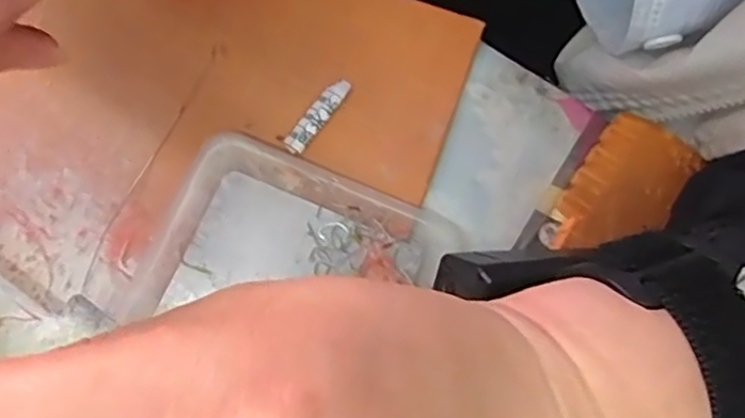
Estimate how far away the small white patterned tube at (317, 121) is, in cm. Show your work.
Edges: (345, 80), (289, 151)
True size: about 3.6 cm
Size in the image = sqrt((345 - 289)^2 + (151 - 80)^2) = 90 px
Focal length: about 680 px
Depth = focal length * true size / size in the image = 680 * 3.6 / 90 = 27.2 cm
